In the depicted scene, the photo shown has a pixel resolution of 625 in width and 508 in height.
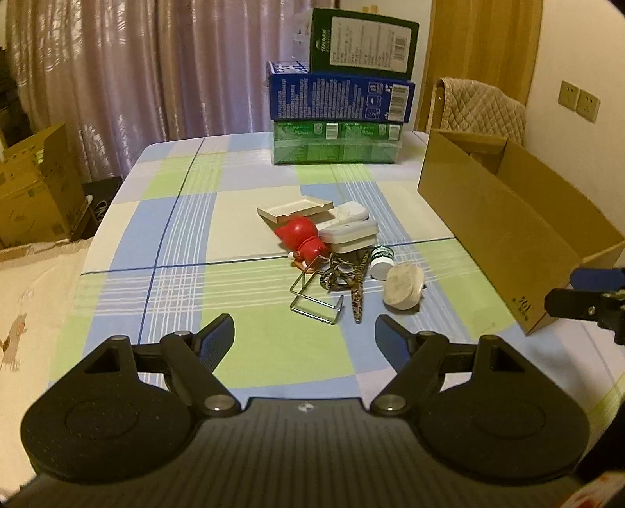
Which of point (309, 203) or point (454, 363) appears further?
point (309, 203)

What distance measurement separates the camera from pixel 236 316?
12.03 inches

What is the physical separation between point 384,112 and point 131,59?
1.31m

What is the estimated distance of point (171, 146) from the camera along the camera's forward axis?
635mm

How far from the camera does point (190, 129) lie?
52.83 inches

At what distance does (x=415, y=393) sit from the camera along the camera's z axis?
6.3 cm

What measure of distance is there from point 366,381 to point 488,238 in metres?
0.25

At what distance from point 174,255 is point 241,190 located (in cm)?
17.7

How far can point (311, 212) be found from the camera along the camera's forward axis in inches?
15.38

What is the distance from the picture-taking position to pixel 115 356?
75 mm

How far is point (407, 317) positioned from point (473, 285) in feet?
0.40

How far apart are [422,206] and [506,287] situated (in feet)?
0.70

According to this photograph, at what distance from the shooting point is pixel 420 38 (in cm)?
62.5

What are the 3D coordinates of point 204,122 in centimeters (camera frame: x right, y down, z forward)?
(-52.5, -65.0, 134.3)

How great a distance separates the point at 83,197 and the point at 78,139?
1.750 feet

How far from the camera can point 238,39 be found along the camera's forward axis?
111.1 cm

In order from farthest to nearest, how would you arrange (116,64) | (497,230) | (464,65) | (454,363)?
(116,64) > (464,65) > (497,230) > (454,363)

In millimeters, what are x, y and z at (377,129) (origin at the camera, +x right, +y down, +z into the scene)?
(139, -236, 534)

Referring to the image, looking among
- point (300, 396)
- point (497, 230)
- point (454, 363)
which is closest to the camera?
point (454, 363)

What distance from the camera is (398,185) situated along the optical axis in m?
0.53

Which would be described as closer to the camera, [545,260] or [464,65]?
[545,260]

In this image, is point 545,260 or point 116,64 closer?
point 545,260

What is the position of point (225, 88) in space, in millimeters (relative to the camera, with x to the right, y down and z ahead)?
(-406, -796, 1261)
